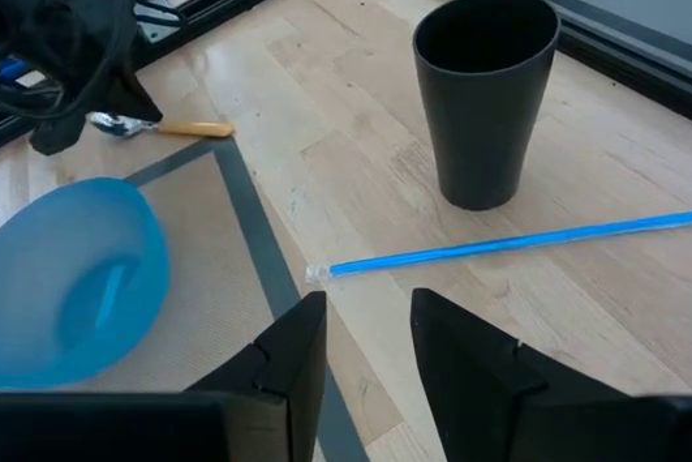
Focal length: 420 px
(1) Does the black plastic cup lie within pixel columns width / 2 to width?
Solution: yes
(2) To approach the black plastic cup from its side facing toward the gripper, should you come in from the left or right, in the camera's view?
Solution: left
